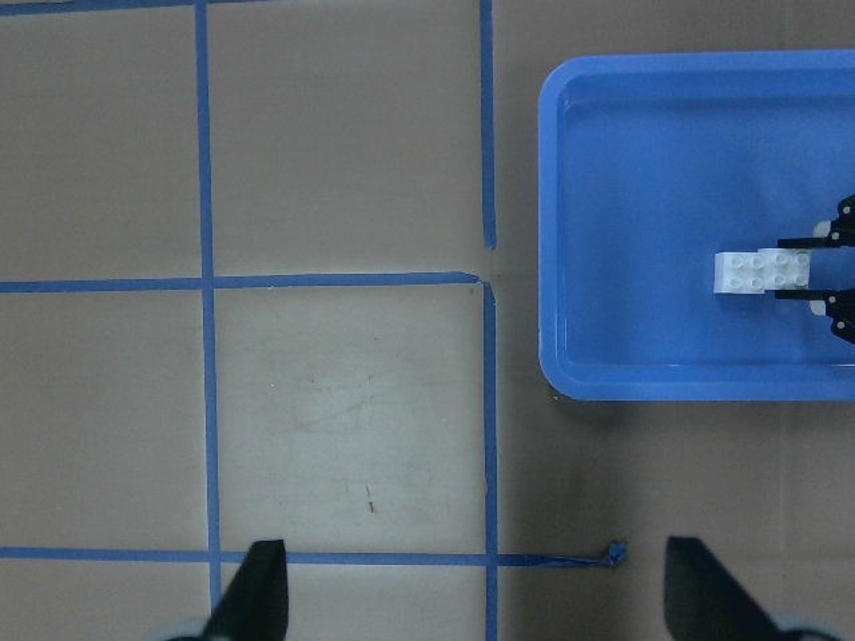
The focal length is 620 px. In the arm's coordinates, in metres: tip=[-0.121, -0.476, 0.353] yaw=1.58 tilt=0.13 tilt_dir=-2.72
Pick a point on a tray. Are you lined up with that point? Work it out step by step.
Tray: pixel (696, 386)
Where the gripper would land: (472, 393)
Offset right in the picture ≈ 0.172 m
Offset up in the picture ≈ 0.005 m
Picture right, in the arm's axes = (cos(yaw), sin(yaw)) = (cos(1.58), sin(1.58)) = (-0.009, 1.000)
Picture up, in the arm's axes = (-sin(yaw), cos(yaw)) = (-1.000, -0.009)
Move = offset right · picture right + offset up · picture up = 0.172 · (-0.009, 1.000) + 0.005 · (-1.000, -0.009) = (-0.007, 0.172) m
Goal = tip + move = (-0.121, -0.476) + (-0.007, 0.172) = (-0.128, -0.304) m
Distance to move = √((-0.007)² + 0.172²) = 0.172 m
Lined up (within 0.02 m)? 0.172 ≥ 0.02, so no
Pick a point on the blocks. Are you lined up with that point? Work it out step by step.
Blocks: pixel (760, 273)
Where the gripper would land: (472, 393)
Offset right in the picture ≈ 0.226 m
Offset up in the picture ≈ 0.092 m
Picture right, in the arm's axes = (cos(yaw), sin(yaw)) = (cos(1.58), sin(1.58)) = (-0.009, 1.000)
Picture up, in the arm's axes = (-sin(yaw), cos(yaw)) = (-1.000, -0.009)
Move = offset right · picture right + offset up · picture up = 0.226 · (-0.009, 1.000) + 0.092 · (-1.000, -0.009) = (-0.094, 0.225) m
Goal = tip + move = (-0.121, -0.476) + (-0.094, 0.225) = (-0.215, -0.251) m
Distance to move = √((-0.094)² + 0.225²) = 0.244 m
Lined up (within 0.02 m)? 0.244 ≥ 0.02, so no
